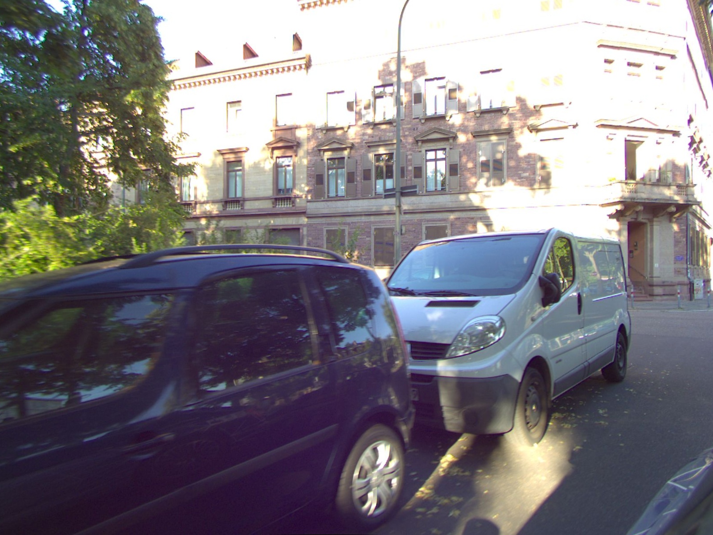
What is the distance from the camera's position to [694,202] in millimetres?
24967

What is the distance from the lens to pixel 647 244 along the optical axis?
76.5 feet

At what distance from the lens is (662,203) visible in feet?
74.5

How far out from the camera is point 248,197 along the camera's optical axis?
1043 inches

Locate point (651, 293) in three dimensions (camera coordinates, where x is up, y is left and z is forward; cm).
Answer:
(-123, -1458, 2310)

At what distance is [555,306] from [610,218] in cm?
2078

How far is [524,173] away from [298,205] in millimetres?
12201

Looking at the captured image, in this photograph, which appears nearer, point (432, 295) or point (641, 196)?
point (432, 295)

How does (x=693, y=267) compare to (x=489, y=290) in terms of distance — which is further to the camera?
(x=693, y=267)

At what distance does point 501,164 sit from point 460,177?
2.21 meters

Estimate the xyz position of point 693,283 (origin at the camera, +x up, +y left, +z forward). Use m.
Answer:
(-0.78, -17.54, 24.43)

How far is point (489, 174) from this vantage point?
909 inches

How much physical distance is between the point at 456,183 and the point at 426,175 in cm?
169

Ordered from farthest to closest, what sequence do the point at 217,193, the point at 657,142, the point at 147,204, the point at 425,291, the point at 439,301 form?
the point at 217,193
the point at 657,142
the point at 147,204
the point at 425,291
the point at 439,301

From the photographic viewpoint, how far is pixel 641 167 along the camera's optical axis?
23.7m

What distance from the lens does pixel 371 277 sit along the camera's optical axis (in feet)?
9.76

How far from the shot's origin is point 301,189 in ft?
84.3

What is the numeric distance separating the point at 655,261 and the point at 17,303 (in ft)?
87.8

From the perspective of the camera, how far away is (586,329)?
5.06 m

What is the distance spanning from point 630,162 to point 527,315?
93.5 feet

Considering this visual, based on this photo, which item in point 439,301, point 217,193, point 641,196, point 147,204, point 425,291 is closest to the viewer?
point 439,301

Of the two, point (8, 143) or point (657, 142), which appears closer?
point (8, 143)

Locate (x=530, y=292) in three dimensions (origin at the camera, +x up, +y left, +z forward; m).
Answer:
(-0.21, -1.55, 4.09)
